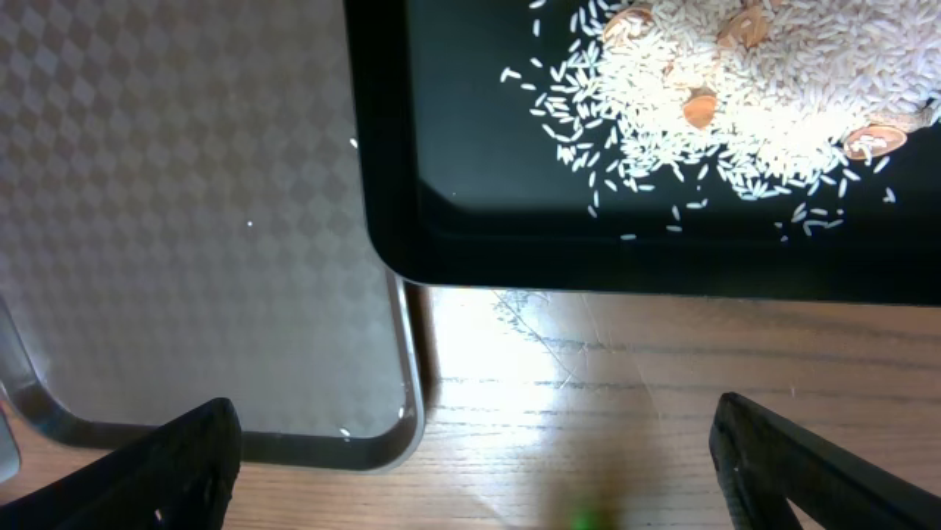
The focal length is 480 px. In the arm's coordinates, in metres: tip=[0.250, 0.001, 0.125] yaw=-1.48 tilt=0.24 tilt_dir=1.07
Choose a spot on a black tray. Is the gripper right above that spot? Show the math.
Black tray: pixel (478, 220)
Spot straight below the gripper: (523, 264)
Offset right in the picture ≈ -0.024 m
Offset up in the picture ≈ 0.014 m
Picture right, in the arm's axes = (cos(yaw), sin(yaw)) = (cos(-1.48), sin(-1.48)) = (0.091, -0.996)
Picture up, in the arm's axes = (-sin(yaw), cos(yaw)) = (0.996, 0.091)
Move = offset right * picture right + offset up * picture up = -0.024 * (0.091, -0.996) + 0.014 * (0.996, 0.091) = (0.012, 0.025) m
New position = tip + move = (0.250, 0.001) + (0.012, 0.025) = (0.262, 0.026) m
Length of the move = sqrt(0.012^2 + 0.025^2) = 0.028 m
Lined up (within 0.02 m)? 0.028 >= 0.02, so no
